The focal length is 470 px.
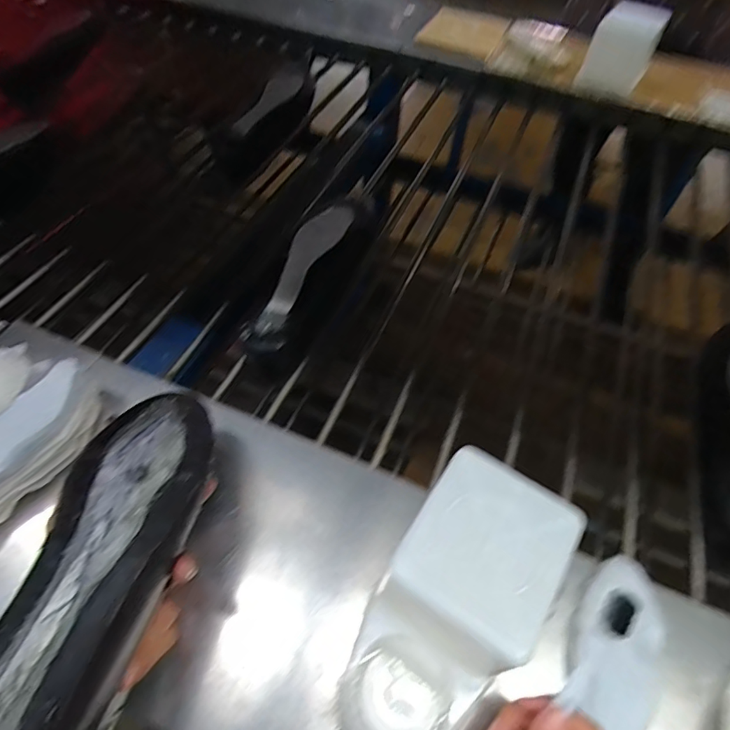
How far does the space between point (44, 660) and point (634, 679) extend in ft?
1.25

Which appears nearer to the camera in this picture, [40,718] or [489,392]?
[40,718]

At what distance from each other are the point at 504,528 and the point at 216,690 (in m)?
0.24

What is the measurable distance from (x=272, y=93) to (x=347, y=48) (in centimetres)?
42.4

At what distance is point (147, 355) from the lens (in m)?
0.70

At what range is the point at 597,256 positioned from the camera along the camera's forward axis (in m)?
1.02

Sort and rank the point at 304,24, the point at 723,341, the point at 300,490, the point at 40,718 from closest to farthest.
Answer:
the point at 40,718 < the point at 300,490 < the point at 723,341 < the point at 304,24

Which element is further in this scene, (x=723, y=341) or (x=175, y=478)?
(x=723, y=341)

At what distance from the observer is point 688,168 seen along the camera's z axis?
3.350ft

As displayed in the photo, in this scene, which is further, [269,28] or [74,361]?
[269,28]

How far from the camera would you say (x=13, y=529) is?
396mm

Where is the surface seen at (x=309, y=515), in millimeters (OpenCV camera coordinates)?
(-48, 130, 408)

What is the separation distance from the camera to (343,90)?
0.96 m

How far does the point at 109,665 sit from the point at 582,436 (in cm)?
78.9

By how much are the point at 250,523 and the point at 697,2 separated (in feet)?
4.54

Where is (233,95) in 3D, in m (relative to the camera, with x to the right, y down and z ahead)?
(-0.324, -0.663, 1.157)

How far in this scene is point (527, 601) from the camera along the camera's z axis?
0.28 meters

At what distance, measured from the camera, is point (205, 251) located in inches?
43.88

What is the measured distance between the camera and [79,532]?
28.4 cm

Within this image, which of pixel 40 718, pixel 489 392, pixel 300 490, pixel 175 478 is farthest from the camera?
pixel 489 392

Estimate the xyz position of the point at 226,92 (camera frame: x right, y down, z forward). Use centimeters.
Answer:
(-33.8, -66.6, 114.6)

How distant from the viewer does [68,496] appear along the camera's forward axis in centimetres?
31.2

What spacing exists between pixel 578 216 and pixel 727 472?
71.5 cm
